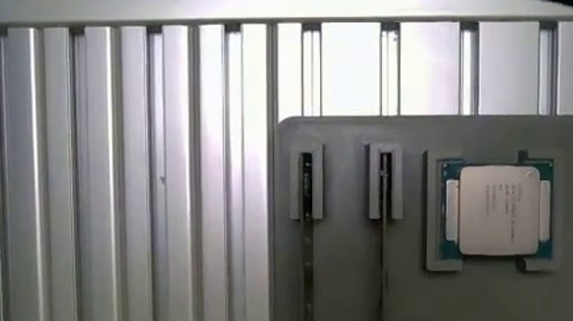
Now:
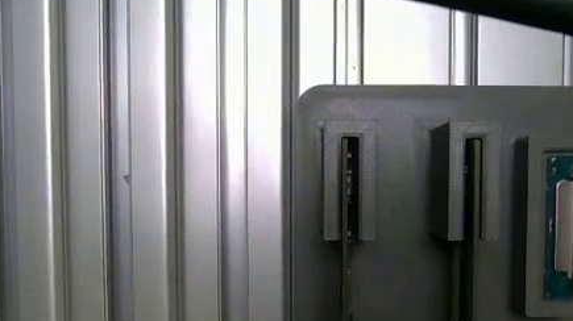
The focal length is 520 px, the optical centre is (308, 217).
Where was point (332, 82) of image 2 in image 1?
[300, 114]
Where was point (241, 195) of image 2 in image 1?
[240, 191]
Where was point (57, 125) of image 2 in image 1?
[116, 145]
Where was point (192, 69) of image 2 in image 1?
[206, 106]
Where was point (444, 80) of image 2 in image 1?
[376, 111]
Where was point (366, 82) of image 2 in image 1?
[324, 113]
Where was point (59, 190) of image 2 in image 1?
[118, 188]
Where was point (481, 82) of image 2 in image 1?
[401, 111]
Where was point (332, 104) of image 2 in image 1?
[299, 129]
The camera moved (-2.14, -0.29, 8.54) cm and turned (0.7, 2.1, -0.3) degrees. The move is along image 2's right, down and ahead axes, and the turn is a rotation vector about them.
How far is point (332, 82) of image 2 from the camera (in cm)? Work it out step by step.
Match in image 1: (300, 114)
Lens distortion: small
Without the rotation = (300, 114) rotated by (-0.7, -2.1, 0.3) degrees = (281, 120)
Shift in x = 281 - 332 = -51 px
Pixels from centre = 281 - 308 = -27 px
Depth = (focal length * move right - pixels from centre * move ahead) / shift = (520 * (-2.14) - (-27) * 8.54) / (-51) = (-1112.8 - (-230.58)) / (-51) = -882.22 / (-51) = 17.3 cm
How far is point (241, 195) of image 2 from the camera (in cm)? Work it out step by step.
Match in image 1: (240, 191)
Lens distortion: small
Without the rotation = (240, 191) rotated by (-0.7, -2.1, 0.3) degrees = (221, 197)
Shift in x = 221 - 241 = -20 px
Pixels from centre = 221 - 308 = -87 px
Depth = (focal length * move right - pixels from centre * move ahead) / shift = (520 * (-2.14) - (-87) * 8.54) / (-20) = (-1112.8 - (-742.98)) / (-20) = -369.82 / (-20) = 18.5 cm
